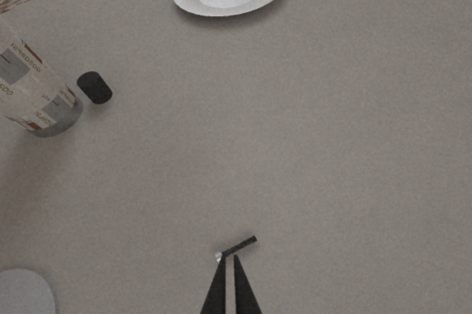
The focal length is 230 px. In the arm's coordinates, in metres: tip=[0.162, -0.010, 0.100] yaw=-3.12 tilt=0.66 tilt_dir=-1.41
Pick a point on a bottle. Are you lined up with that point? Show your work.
Bottle: at (1, 63)
Where the gripper would land, going straight down: (236, 265)
Error right in the picture ≈ -0.192 m
Error up in the picture ≈ 0.161 m
Picture right, in the arm's axes = (cos(yaw), sin(yaw)) = (cos(-3.12), sin(-3.12)) = (-1.000, -0.022)
Picture up, in the arm's axes = (-sin(yaw), cos(yaw)) = (0.022, -1.000)
Move = error right × picture right + error up × picture up = -0.192 × (-1.000, -0.022) + 0.161 × (0.022, -1.000) = (0.196, -0.157) m
New position = tip + move = (0.162, -0.010) + (0.196, -0.157) = (0.358, -0.167) m
Distance to move = √(0.196² + (-0.157)²) = 0.251 m
Lined up (within 0.02 m)? 0.251 ≥ 0.02, so no
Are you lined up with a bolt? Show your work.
Bolt: at (234, 248)
Where the gripper would land, going straight down: (236, 265)
Error right in the picture ≈ -0.001 m
Error up in the picture ≈ 0.011 m
Picture right, in the arm's axes = (cos(yaw), sin(yaw)) = (cos(-3.12), sin(-3.12)) = (-1.000, -0.022)
Picture up, in the arm's axes = (-sin(yaw), cos(yaw)) = (0.022, -1.000)
Move = error right × picture right + error up × picture up = -0.001 × (-1.000, -0.022) + 0.011 × (0.022, -1.000) = (0.001, -0.011) m
New position = tip + move = (0.162, -0.010) + (0.001, -0.011) = (0.163, -0.021) m
Distance to move = √(0.001² + (-0.011)²) = 0.011 m
Lined up (within 0.02 m)? 0.011 < 0.02, so yes
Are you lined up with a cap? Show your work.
Cap: at (94, 87)
Where the gripper would land, going straight down: (236, 265)
Error right in the picture ≈ -0.158 m
Error up in the picture ≈ 0.193 m
Picture right, in the arm's axes = (cos(yaw), sin(yaw)) = (cos(-3.12), sin(-3.12)) = (-1.000, -0.022)
Picture up, in the arm's axes = (-sin(yaw), cos(yaw)) = (0.022, -1.000)
Move = error right × picture right + error up × picture up = -0.158 × (-1.000, -0.022) + 0.193 × (0.022, -1.000) = (0.162, -0.190) m
New position = tip + move = (0.162, -0.010) + (0.162, -0.190) = (0.324, -0.200) m
Distance to move = √(0.162² + (-0.190)²) = 0.250 m
Lined up (within 0.02 m)? 0.250 ≥ 0.02, so no
